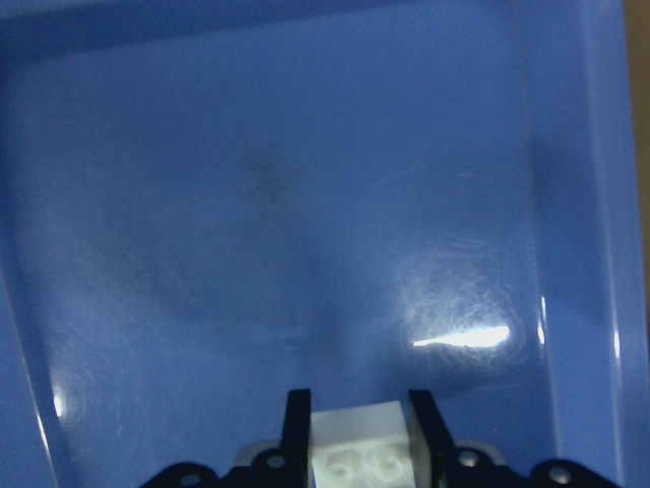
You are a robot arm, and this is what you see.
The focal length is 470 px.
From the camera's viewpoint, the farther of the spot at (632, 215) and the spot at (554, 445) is the spot at (554, 445).
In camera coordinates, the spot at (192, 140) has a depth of 0.183 metres.
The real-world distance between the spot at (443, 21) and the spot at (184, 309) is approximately 0.153 metres.
